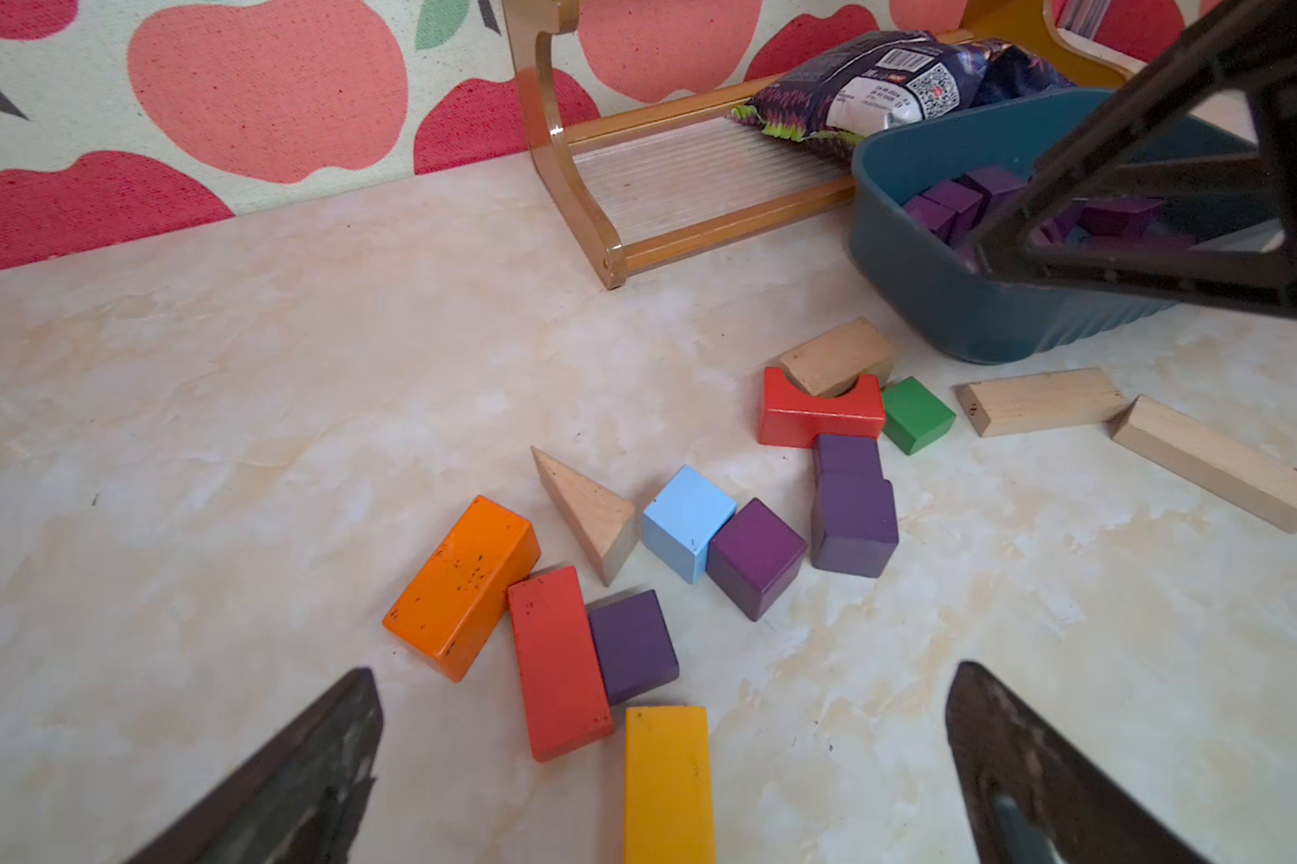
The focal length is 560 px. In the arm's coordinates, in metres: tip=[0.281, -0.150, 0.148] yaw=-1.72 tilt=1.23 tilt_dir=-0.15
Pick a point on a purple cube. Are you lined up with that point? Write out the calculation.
Purple cube: at (758, 552)
Going straight down, the gripper lands at: (664, 808)
Offset right in the image ≈ 0.040 m
Offset up in the image ≈ 0.078 m
Image right, in the arm's axes = (cos(yaw), sin(yaw)) = (cos(-1.72), sin(-1.72)) = (-0.149, -0.989)
Image up, in the arm's axes = (-sin(yaw), cos(yaw)) = (0.989, -0.149)
Move = offset right * image right + offset up * image up = 0.040 * (-0.149, -0.989) + 0.078 * (0.989, -0.149) = (0.071, -0.051) m
New position = tip + move = (0.281, -0.150) + (0.071, -0.051) = (0.352, -0.201) m
Distance to move = sqrt(0.071^2 + (-0.051)^2) = 0.087 m
Lined up (within 0.02 m)? 0.087 >= 0.02, so no
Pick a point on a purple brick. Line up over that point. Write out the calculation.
Purple brick: at (852, 520)
Going straight down, the gripper lands at: (664, 808)
Offset right in the image ≈ 0.081 m
Offset up in the image ≈ 0.091 m
Image right, in the arm's axes = (cos(yaw), sin(yaw)) = (cos(-1.72), sin(-1.72)) = (-0.149, -0.989)
Image up, in the arm's axes = (-sin(yaw), cos(yaw)) = (0.989, -0.149)
Move = offset right * image right + offset up * image up = 0.081 * (-0.149, -0.989) + 0.091 * (0.989, -0.149) = (0.078, -0.094) m
New position = tip + move = (0.281, -0.150) + (0.078, -0.094) = (0.359, -0.244) m
Distance to move = sqrt(0.078^2 + (-0.094)^2) = 0.122 m
Lined up before moving (within 0.02 m)? 0.122 >= 0.02, so no
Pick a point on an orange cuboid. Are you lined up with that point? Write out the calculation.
Orange cuboid: at (446, 610)
Going straight down, the gripper lands at: (664, 808)
Offset right in the image ≈ -0.082 m
Offset up in the image ≈ 0.057 m
Image right, in the arm's axes = (cos(yaw), sin(yaw)) = (cos(-1.72), sin(-1.72)) = (-0.149, -0.989)
Image up, in the arm's axes = (-sin(yaw), cos(yaw)) = (0.989, -0.149)
Move = offset right * image right + offset up * image up = -0.082 * (-0.149, -0.989) + 0.057 * (0.989, -0.149) = (0.069, 0.073) m
New position = tip + move = (0.281, -0.150) + (0.069, 0.073) = (0.350, -0.077) m
Distance to move = sqrt(0.069^2 + 0.073^2) = 0.100 m
Lined up (within 0.02 m)? 0.100 >= 0.02, so no
